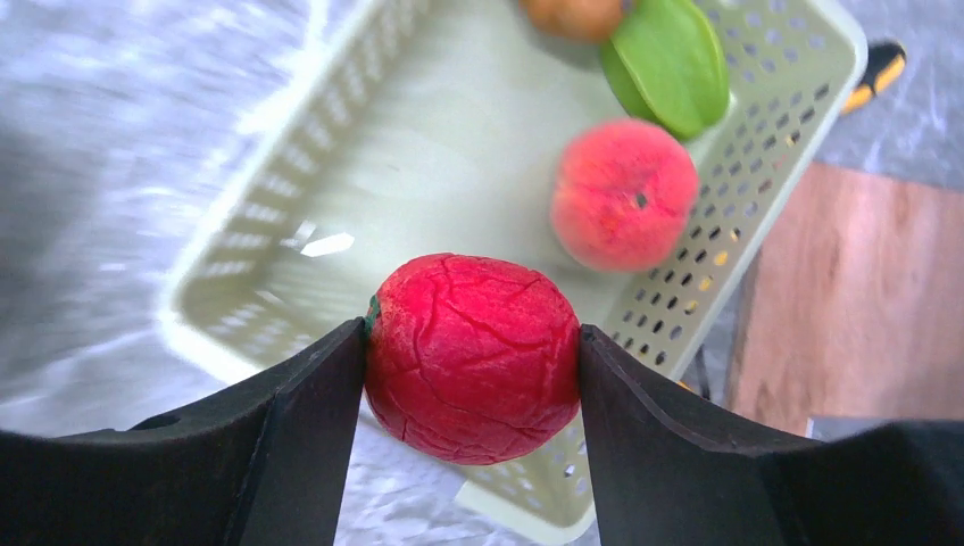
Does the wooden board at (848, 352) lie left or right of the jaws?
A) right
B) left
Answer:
A) right
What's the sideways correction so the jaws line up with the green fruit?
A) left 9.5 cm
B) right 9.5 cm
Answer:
B) right 9.5 cm
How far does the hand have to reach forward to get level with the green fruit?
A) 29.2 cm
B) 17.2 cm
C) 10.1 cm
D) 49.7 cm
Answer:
B) 17.2 cm
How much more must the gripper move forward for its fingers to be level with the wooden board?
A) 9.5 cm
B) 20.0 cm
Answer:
A) 9.5 cm
